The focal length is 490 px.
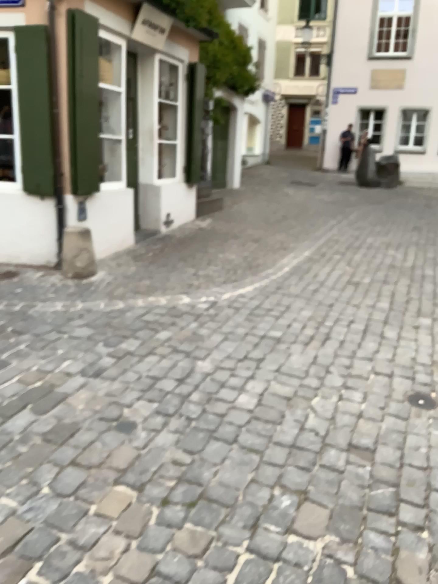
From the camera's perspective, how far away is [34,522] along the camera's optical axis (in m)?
1.89

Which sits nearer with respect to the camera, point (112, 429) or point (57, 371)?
point (112, 429)

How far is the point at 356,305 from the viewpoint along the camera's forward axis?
4.46 meters

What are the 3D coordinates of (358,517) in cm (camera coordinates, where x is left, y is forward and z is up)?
(-57, 201, -93)

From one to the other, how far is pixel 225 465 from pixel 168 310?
195 cm

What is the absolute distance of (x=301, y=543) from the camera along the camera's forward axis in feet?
6.11

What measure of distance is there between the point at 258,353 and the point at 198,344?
0.43m

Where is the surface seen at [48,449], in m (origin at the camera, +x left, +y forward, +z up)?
(0.81, 2.32, -0.75)

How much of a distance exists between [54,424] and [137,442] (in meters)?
0.46

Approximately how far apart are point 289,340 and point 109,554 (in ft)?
7.10

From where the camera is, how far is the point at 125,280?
15.5 feet

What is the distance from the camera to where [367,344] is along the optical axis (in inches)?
143

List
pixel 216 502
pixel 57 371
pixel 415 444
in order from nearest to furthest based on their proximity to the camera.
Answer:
pixel 216 502
pixel 415 444
pixel 57 371

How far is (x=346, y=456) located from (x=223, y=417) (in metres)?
0.66

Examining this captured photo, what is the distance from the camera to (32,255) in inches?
196

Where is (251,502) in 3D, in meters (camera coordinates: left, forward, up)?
(-0.13, 2.06, -0.89)

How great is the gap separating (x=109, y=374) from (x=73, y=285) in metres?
1.76

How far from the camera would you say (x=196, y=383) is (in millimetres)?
2963

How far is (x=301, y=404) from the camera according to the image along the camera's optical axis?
279 cm

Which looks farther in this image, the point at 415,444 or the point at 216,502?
the point at 415,444

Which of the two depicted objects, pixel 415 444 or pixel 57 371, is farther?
pixel 57 371

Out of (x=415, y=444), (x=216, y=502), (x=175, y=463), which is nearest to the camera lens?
(x=216, y=502)

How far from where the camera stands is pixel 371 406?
2803mm
